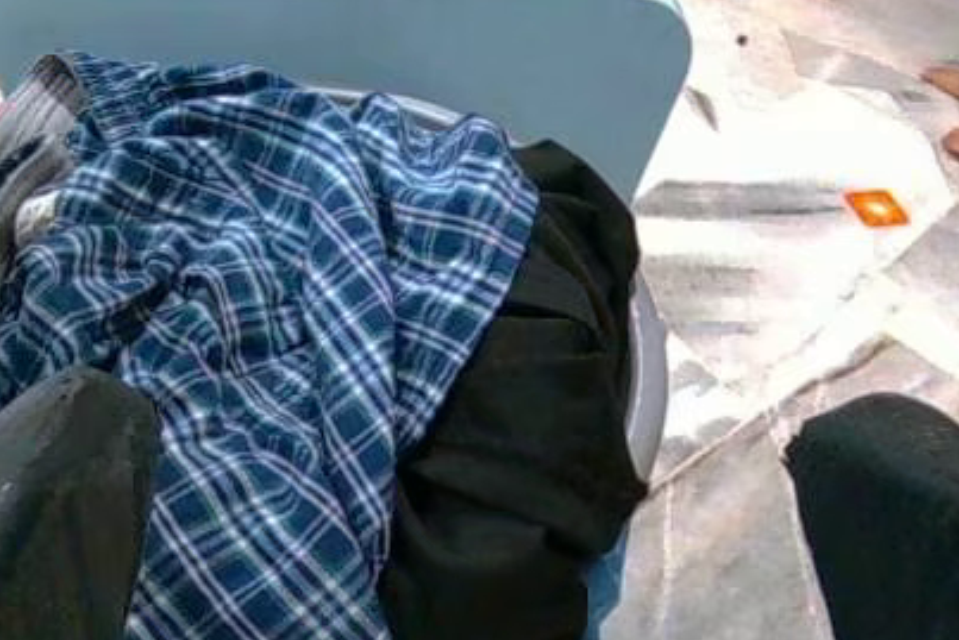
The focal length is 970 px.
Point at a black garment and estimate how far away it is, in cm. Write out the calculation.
Pixel: (522, 486)
Edges: (441, 411), (644, 487)
Size in pixels = √((644 − 441)² + (487 − 411)²) = 217 px
Real size ≈ 6.7 cm
Distance = focal length × real size ÷ size in pixels = 970 × 6.7 ÷ 217 = 29.9 cm
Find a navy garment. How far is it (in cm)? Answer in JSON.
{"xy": [289, 265], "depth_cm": 34.2}
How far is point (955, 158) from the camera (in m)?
1.41
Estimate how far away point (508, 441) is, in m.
0.28
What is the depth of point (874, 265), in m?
1.26
